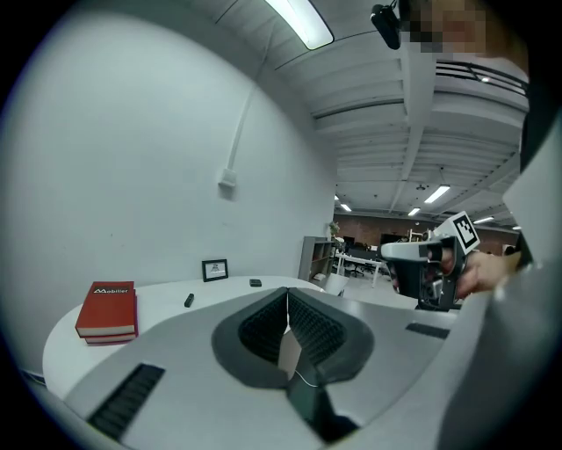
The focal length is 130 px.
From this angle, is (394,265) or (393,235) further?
(393,235)

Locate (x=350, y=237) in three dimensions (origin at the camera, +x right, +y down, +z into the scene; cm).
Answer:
(260.8, 49.1, 475.7)

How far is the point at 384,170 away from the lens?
233.1 centimetres

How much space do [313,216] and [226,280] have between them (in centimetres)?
123.9

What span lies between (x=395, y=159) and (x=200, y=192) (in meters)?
2.98

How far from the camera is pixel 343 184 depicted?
3.51 meters

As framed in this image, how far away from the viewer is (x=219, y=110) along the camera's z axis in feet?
1.96

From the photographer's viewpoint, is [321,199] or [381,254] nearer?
[381,254]

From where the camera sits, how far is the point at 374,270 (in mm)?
4560

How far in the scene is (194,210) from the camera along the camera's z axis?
0.60 m

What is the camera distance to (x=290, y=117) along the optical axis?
1.09 meters

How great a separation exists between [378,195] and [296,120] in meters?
3.86

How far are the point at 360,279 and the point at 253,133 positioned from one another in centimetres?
451.7

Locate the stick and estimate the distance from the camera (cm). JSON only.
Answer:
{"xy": [189, 301], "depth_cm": 42.0}

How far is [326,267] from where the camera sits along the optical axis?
190.1 centimetres

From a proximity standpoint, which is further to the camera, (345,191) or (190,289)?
(345,191)

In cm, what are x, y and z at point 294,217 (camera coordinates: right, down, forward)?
(11.6, -7.4, 130.6)

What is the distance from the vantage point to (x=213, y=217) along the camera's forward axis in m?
0.69

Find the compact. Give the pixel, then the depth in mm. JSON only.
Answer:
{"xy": [254, 282], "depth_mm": 714}
